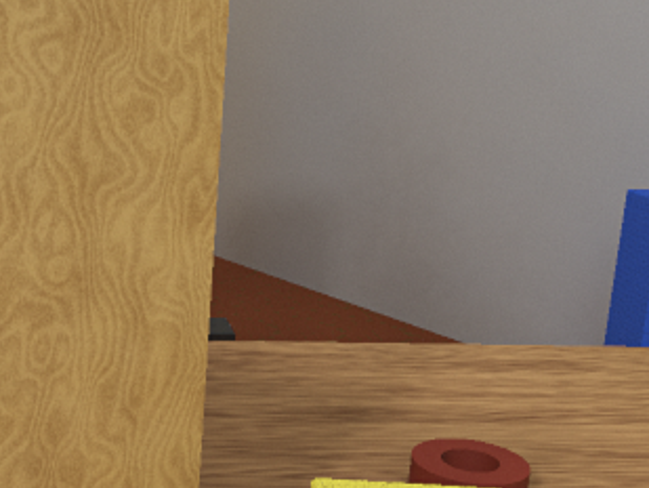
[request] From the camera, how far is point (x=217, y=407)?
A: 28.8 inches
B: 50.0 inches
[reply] A
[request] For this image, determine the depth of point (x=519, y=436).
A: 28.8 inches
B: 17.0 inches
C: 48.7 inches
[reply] A
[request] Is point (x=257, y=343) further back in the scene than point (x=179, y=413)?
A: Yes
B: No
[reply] A
